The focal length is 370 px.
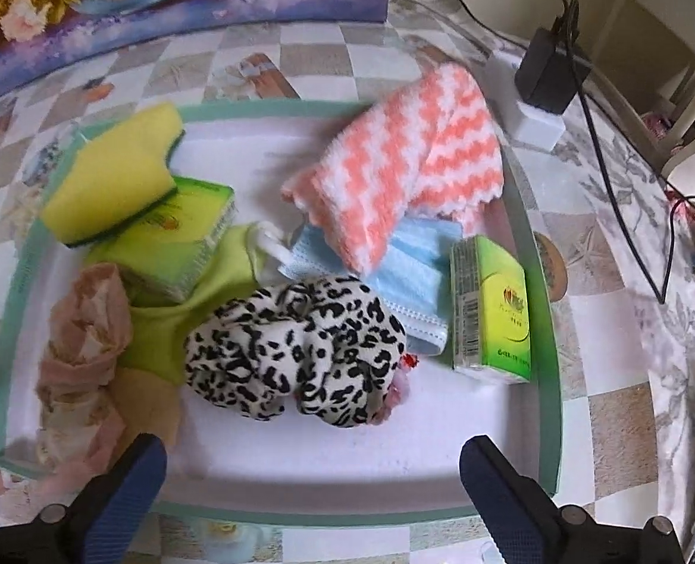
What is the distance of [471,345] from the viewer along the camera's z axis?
0.15 meters

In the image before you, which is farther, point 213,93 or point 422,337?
point 213,93

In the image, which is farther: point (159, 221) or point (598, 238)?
point (598, 238)

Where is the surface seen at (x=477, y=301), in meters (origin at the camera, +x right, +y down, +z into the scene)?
(0.057, 0.007, 0.154)

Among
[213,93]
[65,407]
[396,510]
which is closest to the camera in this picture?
[65,407]

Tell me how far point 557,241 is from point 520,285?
3.50 inches

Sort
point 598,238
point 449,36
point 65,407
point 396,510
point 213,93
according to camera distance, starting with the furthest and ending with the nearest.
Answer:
1. point 449,36
2. point 213,93
3. point 598,238
4. point 396,510
5. point 65,407

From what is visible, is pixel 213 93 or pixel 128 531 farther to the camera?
pixel 213 93

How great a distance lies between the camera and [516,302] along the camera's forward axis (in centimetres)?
16.4

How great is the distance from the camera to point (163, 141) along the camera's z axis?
184 mm

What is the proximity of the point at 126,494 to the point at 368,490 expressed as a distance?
114 millimetres

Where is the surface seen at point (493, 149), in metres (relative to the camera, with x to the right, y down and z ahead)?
(0.088, -0.081, 0.197)

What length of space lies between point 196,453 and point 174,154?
19.2cm

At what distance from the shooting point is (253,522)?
0.11 m

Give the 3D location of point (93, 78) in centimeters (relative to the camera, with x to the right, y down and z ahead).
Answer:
(-26.0, -23.3, 27.7)

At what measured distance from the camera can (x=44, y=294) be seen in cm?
17.0

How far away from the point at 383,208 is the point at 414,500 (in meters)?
0.13

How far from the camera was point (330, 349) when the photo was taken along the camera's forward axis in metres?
0.13

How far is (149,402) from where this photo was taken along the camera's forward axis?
0.475 ft

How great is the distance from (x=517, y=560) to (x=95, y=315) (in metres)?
0.17

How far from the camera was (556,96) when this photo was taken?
23.6 centimetres

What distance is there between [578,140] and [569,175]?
0.07 metres

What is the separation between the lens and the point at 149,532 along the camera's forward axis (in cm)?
12.7
